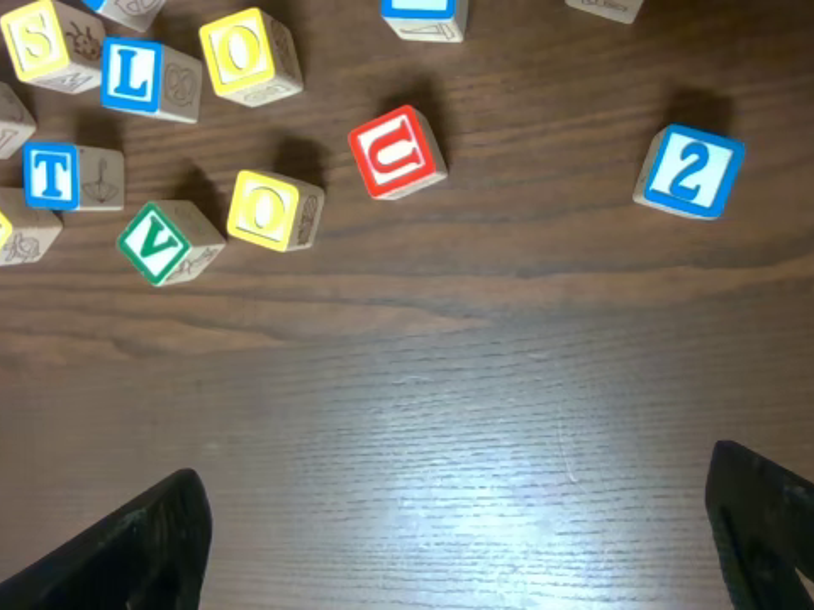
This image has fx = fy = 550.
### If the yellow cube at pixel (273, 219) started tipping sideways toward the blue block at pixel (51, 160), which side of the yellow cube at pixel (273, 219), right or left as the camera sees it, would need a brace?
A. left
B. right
A

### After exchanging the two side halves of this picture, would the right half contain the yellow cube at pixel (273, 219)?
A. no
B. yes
B

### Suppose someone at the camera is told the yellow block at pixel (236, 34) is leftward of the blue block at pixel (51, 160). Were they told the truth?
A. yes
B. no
B

